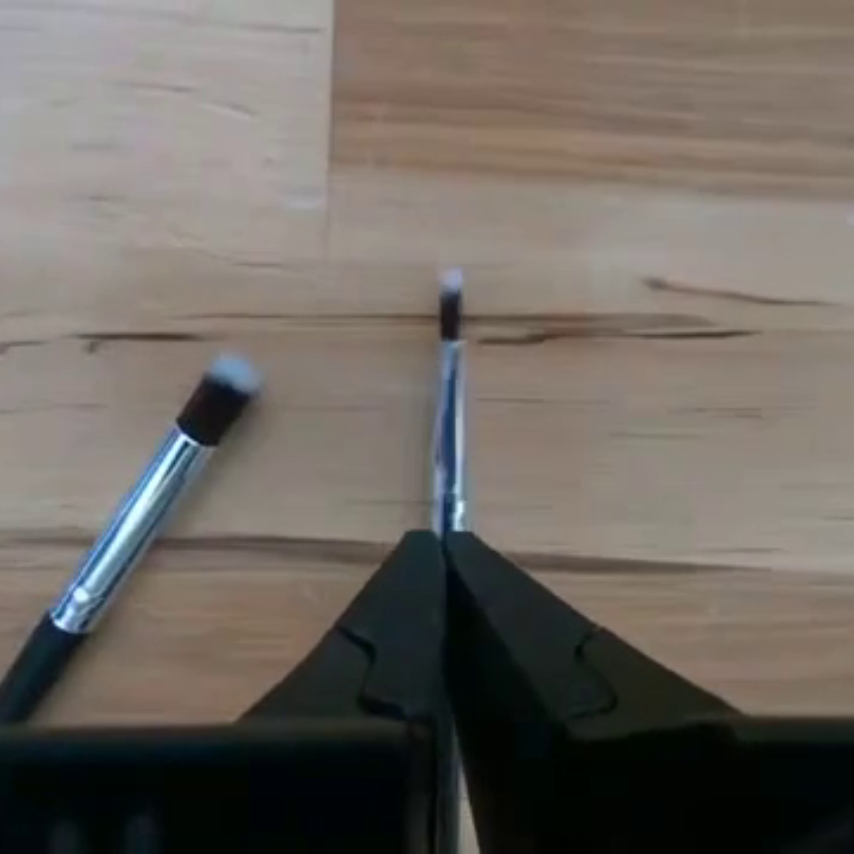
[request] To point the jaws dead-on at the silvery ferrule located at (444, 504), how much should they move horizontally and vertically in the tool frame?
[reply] Left: 0 millimeters / up: 3 millimeters.
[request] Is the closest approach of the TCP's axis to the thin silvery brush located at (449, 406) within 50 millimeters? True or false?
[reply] True.
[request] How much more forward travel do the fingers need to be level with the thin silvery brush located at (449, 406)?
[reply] Approx. 12 millimeters.
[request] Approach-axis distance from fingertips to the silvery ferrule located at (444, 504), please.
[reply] Approx. 11 millimeters.
